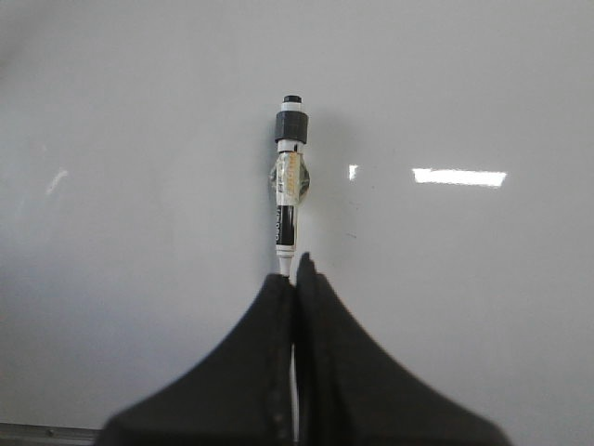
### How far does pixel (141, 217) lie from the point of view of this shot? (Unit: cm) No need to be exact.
Around 37 cm.

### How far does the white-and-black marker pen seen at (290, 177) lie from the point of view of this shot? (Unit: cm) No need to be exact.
Around 32 cm.

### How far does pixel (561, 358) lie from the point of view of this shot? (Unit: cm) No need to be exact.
Around 34 cm.

